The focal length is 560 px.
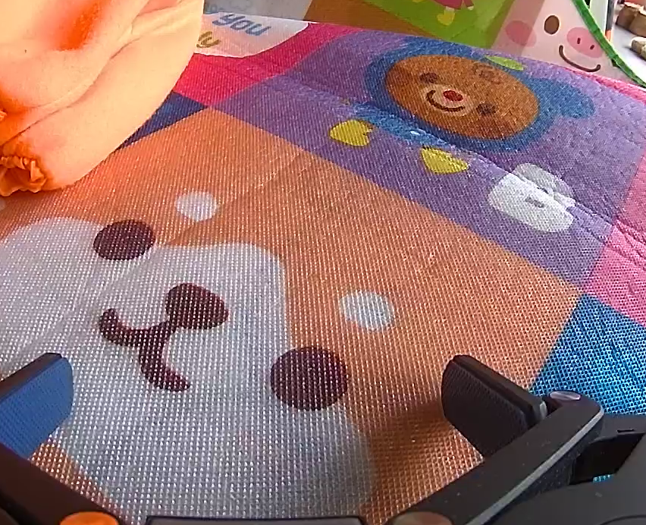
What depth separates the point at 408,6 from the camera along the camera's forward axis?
536 millimetres

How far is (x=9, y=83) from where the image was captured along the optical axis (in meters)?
0.172

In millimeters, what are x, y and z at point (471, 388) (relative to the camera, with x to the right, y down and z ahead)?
(33, 28, 121)

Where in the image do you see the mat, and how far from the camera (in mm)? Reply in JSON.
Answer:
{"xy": [324, 184], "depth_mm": 223}

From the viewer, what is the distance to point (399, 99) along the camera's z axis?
28.1cm

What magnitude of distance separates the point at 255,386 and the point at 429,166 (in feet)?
0.426

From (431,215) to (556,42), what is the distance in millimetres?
430

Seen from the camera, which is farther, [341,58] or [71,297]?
[341,58]

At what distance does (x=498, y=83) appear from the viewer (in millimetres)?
299

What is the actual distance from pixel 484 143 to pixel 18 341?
21.4 cm

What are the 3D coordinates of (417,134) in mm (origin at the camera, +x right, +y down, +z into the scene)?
(45, -59, 257)

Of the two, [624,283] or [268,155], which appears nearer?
[624,283]

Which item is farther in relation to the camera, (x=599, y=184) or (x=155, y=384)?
(x=599, y=184)

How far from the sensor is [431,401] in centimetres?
15.2

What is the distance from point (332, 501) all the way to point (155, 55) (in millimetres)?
210

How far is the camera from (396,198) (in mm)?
219

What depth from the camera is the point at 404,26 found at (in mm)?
547

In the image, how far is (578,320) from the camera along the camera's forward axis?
0.584 feet
